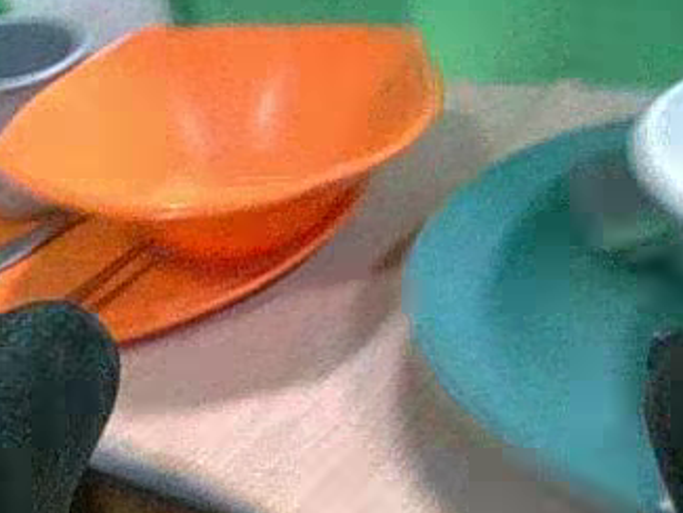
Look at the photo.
Operator: From where the camera stands, is the spot at pixel column 53, row 459 or the spot at pixel column 32, row 213 closer?
a. the spot at pixel column 32, row 213
b. the spot at pixel column 53, row 459
Robot: b.
Operator: Who is nearer to the camera, the spot at pixel column 602, row 259 or the spot at pixel column 562, row 368?
a. the spot at pixel column 602, row 259
b. the spot at pixel column 562, row 368
Robot: b.
Operator: Tell me if the spot at pixel column 557, row 368 is beyond 10 centimeters from the camera.
a. No
b. Yes
Robot: b.
Operator: How far is it from the spot at pixel column 602, row 259 over to the spot at pixel column 562, row 368?
a. 12.8 centimeters
b. 6.2 centimeters
Robot: b.
Operator: Which of the two, the spot at pixel column 562, row 179 or the spot at pixel column 213, row 434, is further from the camera?
a. the spot at pixel column 213, row 434
b. the spot at pixel column 562, row 179
Robot: b.
